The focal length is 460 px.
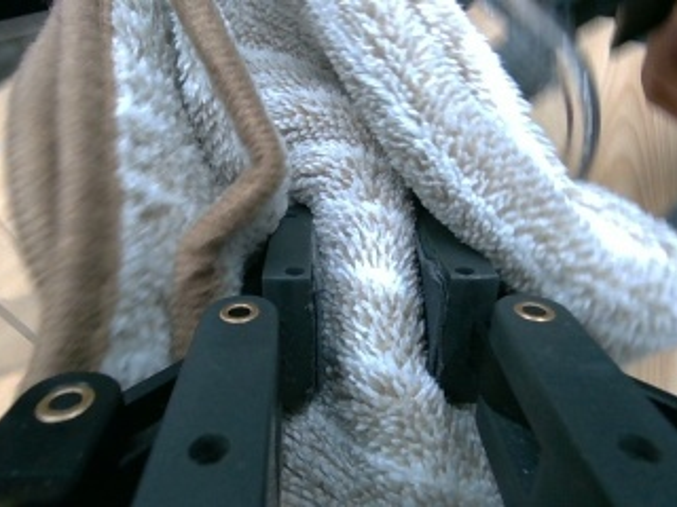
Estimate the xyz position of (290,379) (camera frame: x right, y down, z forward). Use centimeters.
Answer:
(-0.9, 2.3, 8.3)

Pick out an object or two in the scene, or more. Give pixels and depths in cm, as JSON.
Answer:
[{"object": "towel", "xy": [356, 212], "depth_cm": 9.4}]

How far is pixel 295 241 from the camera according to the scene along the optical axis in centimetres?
8.9

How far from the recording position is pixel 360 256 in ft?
0.30

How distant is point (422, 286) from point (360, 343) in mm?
17

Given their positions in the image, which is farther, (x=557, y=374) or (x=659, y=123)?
(x=659, y=123)

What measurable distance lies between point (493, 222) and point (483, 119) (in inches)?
0.78

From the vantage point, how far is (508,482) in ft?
0.22

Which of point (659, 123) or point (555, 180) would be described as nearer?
point (555, 180)

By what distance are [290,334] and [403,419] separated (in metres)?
0.03

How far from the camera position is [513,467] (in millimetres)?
66

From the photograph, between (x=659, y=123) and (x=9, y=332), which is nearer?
(x=9, y=332)

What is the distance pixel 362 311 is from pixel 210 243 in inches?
1.24

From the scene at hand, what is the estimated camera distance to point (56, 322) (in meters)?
0.08

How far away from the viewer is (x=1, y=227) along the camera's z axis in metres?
0.28

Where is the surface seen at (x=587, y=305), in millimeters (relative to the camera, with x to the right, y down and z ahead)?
(44, 9, 83)

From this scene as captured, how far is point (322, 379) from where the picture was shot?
0.284ft

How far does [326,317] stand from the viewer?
0.09 metres
